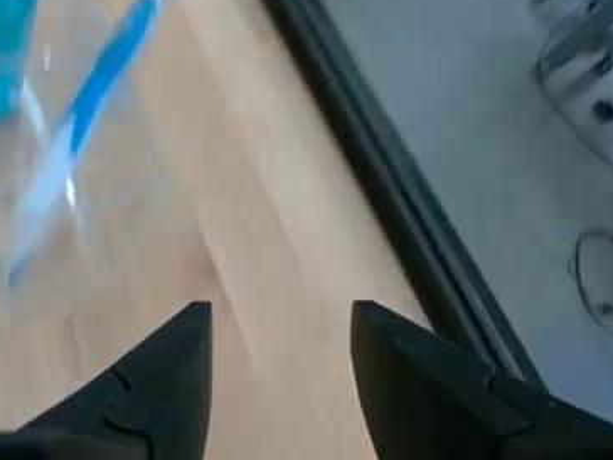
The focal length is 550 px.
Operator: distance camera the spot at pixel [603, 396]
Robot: 1.69 meters.
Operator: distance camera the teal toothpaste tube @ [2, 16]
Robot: 0.18 meters.
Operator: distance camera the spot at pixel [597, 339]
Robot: 1.80 meters.
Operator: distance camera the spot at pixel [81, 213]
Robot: 0.23 meters.
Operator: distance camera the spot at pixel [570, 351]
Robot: 1.71 meters.
